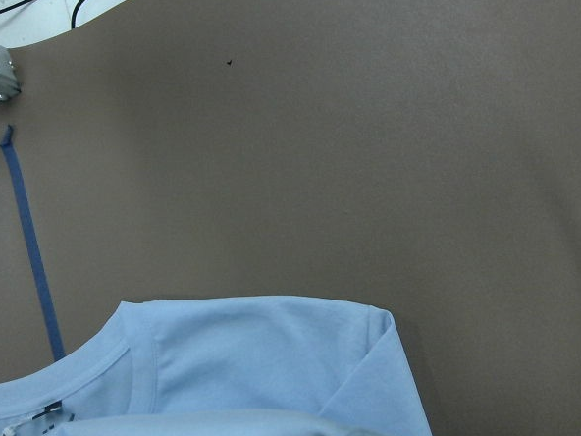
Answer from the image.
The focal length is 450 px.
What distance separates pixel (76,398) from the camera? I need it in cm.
Approximately 31.2 cm
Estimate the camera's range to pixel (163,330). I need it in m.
Approximately 0.298 m
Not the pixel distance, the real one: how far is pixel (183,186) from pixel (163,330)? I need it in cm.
Approximately 9.6 cm
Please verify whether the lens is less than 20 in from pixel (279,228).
Yes
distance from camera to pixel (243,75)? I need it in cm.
Approximately 29.8 cm
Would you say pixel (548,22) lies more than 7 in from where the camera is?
Yes
